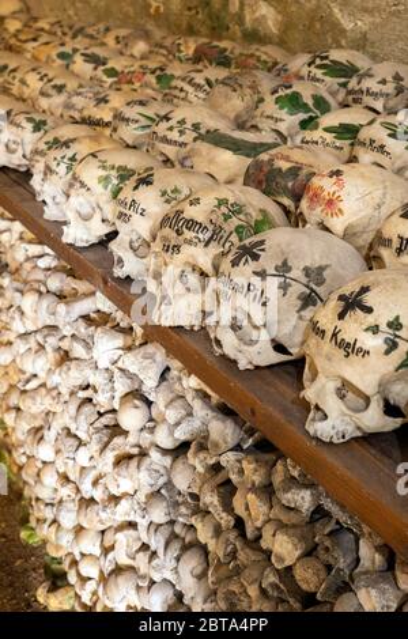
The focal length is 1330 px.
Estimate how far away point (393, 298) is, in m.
1.350
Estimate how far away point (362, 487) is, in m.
1.316
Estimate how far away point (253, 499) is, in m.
1.614
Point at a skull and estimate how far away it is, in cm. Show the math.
Location: (284, 279)
Endpoints: (222, 351), (331, 235)
Apparent size = sqrt((331 - 222)^2 + (351 - 235)^2) = 159 px
Physical size ≈ 17.5 cm
Depth = focal length * physical size / apparent size = 1330 * 17.5 / 159 = 146.4 cm
